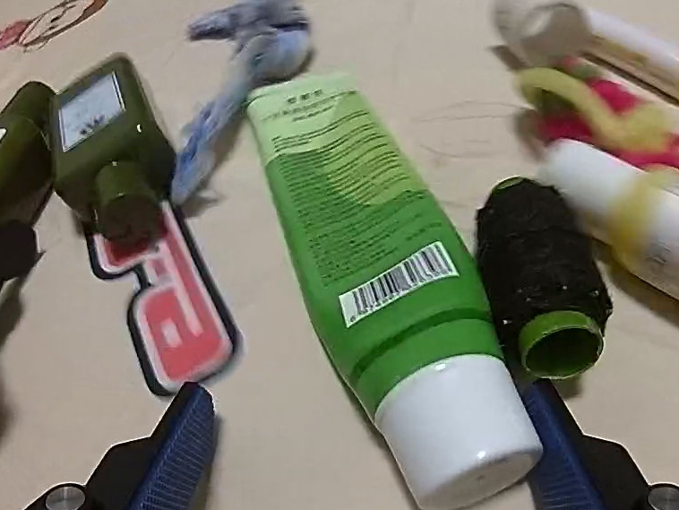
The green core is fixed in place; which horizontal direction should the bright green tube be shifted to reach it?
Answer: Right.
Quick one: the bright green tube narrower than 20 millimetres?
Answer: No.
